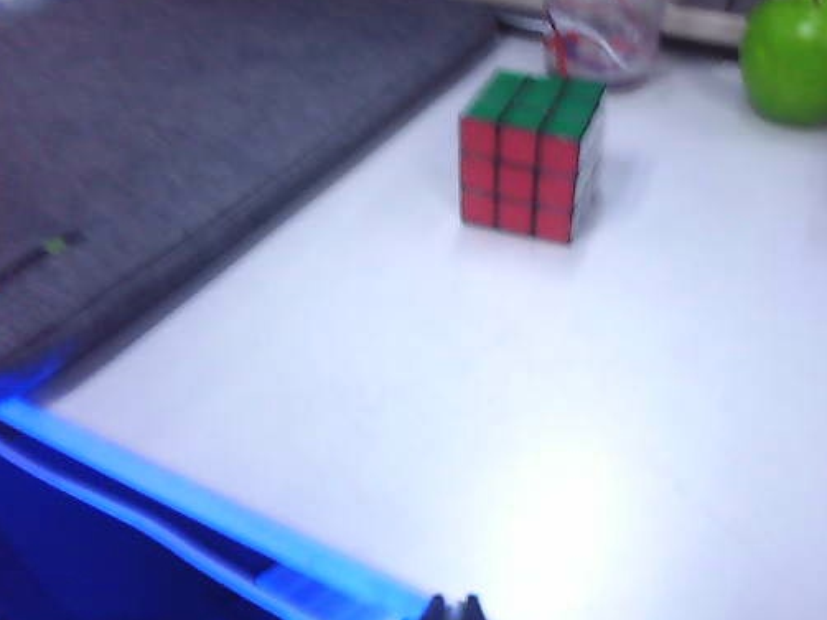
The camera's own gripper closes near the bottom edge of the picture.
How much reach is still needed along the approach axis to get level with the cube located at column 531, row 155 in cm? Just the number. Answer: 26.0
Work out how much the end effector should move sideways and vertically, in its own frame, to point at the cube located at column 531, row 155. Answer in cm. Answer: right 0.7, down 3.1
